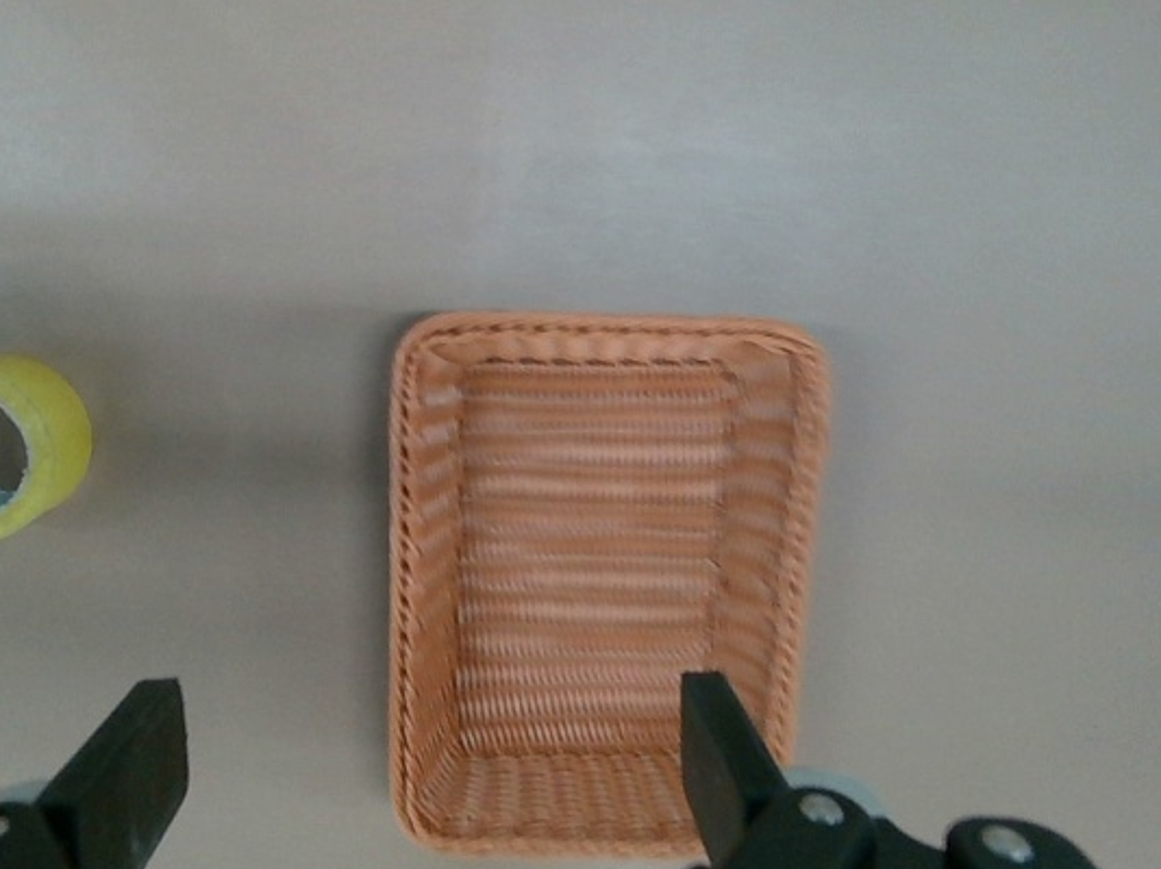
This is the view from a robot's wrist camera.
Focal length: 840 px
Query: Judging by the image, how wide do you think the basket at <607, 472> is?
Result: 242 mm
